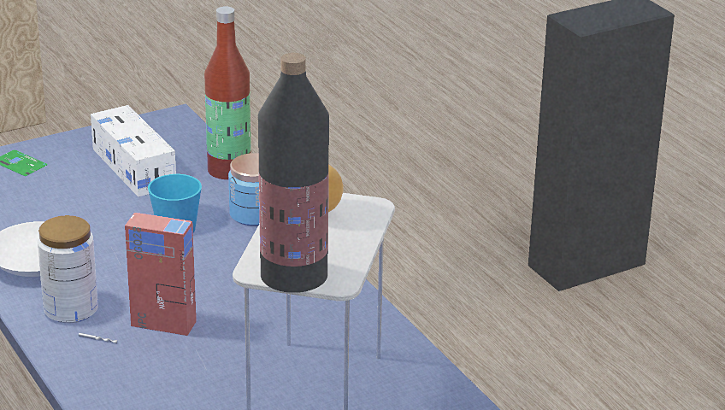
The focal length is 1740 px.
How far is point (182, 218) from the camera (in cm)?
279.7
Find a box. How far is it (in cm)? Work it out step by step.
Position in the image: (131, 148)
Endpoints: (110, 167), (150, 127)
Span in pixels = √((150 - 110)² + (167 - 127)²) = 57 px
Actual span ≈ 9.9 cm
Depth = focal length × actual span / span in pixels = 1740 × 9.9 / 57 = 302.2 cm
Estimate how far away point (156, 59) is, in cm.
486.8
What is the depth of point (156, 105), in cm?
462.5
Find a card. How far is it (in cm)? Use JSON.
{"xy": [20, 162], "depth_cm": 303.1}
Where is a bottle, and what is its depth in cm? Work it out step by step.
Position in the image: (226, 100)
Endpoints: (224, 7), (229, 171)
Span in pixels = √((229 - 224)² + (171 - 7)²) = 164 px
Actual span ≈ 29.0 cm
Depth = focal length × actual span / span in pixels = 1740 × 29.0 / 164 = 307.7 cm
